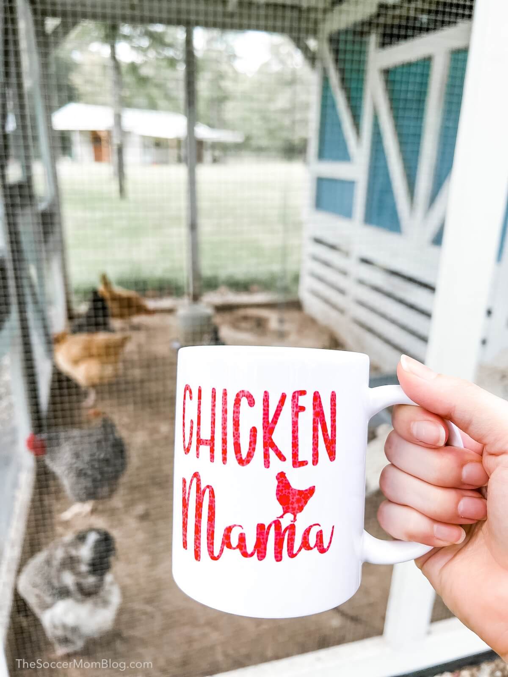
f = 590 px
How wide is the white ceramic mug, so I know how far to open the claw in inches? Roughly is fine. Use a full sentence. The true width of the white ceramic mug is 4 inches.
